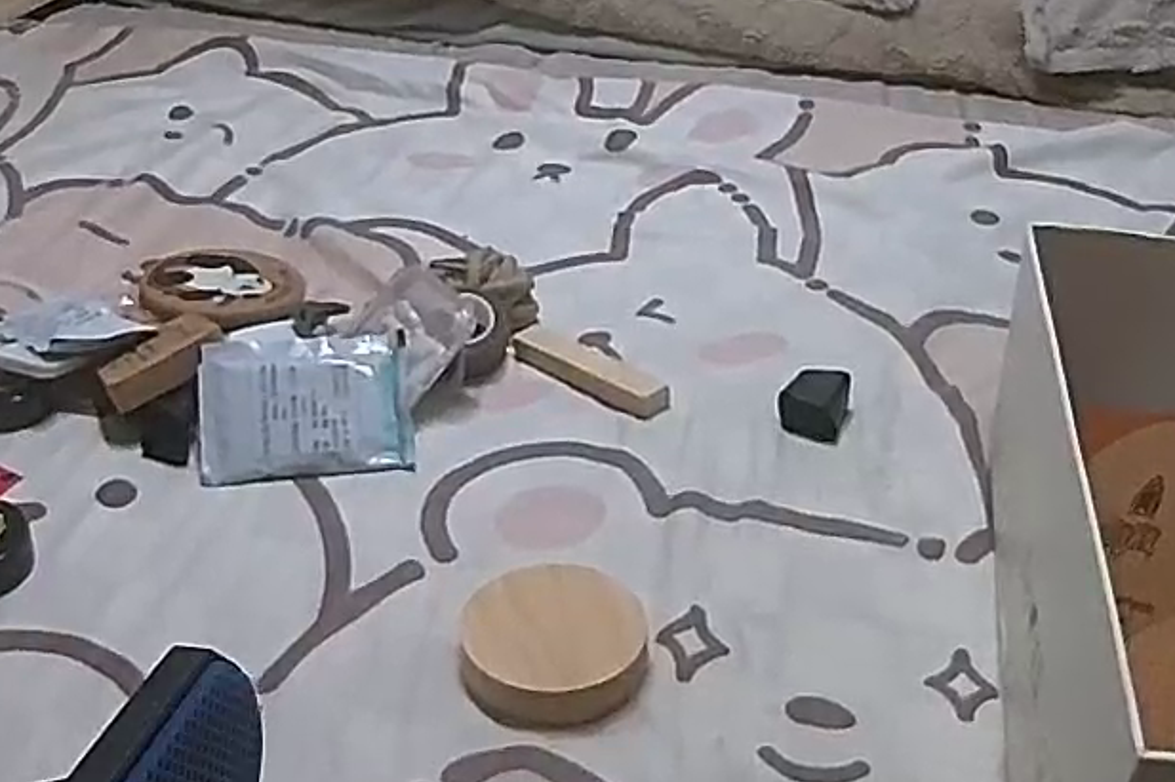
Prompt: The round light-wood disc at pixel (543, 640) or the small black cube at pixel (819, 398), which one's closer?
Response: The round light-wood disc.

Prompt: Please work out how wide the round light-wood disc at pixel (543, 640) is.
Response: Roughly 0.065 m.

